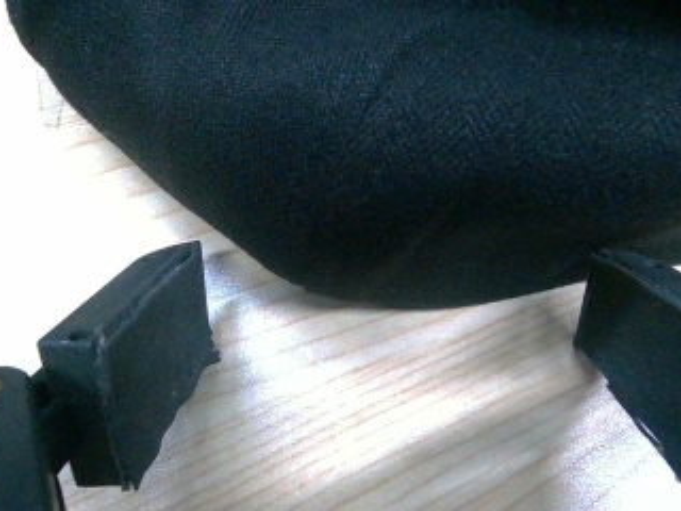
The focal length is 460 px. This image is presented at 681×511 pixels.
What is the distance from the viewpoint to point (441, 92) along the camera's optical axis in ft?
0.22

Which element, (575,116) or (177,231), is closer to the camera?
(575,116)

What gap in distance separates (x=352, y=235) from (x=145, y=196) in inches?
2.58

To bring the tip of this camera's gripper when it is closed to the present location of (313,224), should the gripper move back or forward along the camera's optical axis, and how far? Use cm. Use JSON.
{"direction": "back", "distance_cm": 3.6}

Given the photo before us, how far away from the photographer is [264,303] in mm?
107

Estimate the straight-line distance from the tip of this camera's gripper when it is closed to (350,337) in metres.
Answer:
0.02

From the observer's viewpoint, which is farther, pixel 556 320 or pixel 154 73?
pixel 556 320

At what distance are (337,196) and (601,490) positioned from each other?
0.08 meters

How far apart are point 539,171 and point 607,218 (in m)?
0.02

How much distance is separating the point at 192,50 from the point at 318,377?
0.07 m

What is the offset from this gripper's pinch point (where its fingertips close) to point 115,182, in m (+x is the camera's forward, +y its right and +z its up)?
(0.006, -0.070, 0.026)

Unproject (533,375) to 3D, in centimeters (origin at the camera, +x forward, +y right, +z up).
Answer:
(10.0, 4.2, -2.6)

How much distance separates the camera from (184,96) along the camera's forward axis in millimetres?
76

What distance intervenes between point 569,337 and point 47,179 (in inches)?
5.26

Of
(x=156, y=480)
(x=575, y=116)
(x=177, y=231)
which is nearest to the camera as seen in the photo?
(x=575, y=116)

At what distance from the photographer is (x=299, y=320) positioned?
10.5 centimetres

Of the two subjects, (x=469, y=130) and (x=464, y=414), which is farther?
(x=464, y=414)

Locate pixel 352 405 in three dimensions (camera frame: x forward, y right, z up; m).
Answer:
(0.097, 0.003, -0.032)

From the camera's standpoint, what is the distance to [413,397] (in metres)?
0.10

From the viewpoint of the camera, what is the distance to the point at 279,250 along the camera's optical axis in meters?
0.08

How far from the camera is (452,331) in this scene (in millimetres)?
104

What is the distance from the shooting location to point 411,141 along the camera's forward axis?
0.221 ft

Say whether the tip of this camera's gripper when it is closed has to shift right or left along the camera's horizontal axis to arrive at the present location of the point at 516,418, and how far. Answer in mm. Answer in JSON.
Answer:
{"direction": "right", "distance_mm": 25}

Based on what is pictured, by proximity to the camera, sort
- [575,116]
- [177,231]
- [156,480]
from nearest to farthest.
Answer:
[575,116] < [156,480] < [177,231]

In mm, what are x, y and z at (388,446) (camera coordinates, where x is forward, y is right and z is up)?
(94, 10, -39)

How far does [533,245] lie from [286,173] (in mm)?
46

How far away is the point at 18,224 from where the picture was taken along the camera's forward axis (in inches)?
4.48
